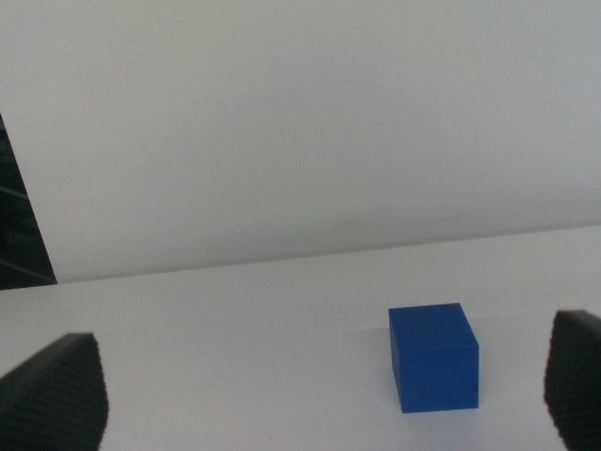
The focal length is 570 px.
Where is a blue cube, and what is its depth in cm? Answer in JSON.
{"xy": [433, 357], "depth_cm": 35.3}
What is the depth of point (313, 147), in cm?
60.0
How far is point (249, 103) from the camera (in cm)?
57.9
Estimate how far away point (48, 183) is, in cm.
60.8
